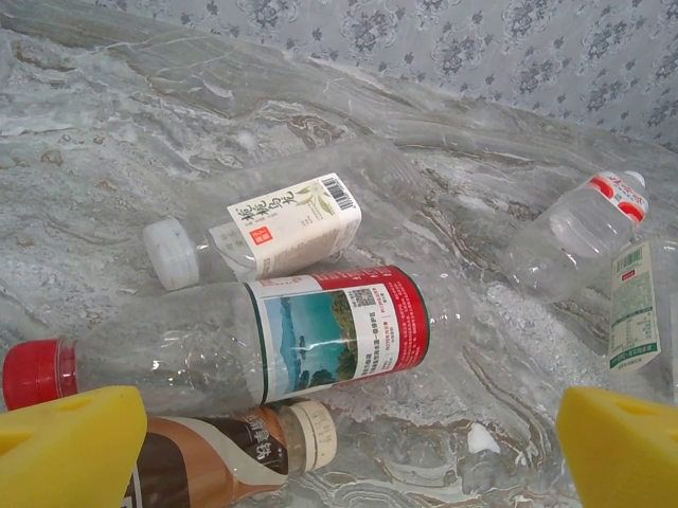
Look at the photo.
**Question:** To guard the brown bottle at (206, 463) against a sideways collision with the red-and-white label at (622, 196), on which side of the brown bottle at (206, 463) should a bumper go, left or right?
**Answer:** Right.

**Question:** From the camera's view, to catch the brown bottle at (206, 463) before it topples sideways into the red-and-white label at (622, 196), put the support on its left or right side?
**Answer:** Right.

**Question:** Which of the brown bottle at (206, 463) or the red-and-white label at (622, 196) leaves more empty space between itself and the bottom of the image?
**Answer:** The red-and-white label.

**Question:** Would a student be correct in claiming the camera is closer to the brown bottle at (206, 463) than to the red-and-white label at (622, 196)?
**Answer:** Yes.

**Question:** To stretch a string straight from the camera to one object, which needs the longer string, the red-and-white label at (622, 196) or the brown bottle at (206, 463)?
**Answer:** The red-and-white label.

